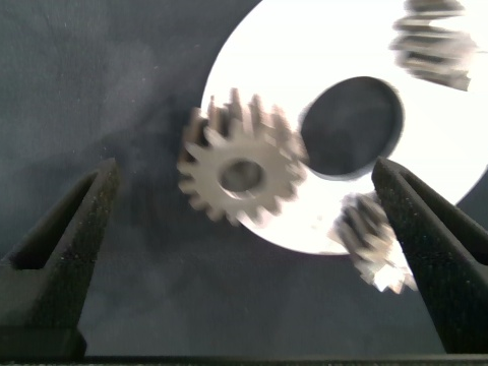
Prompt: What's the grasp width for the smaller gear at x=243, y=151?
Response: 40 millimeters or so.

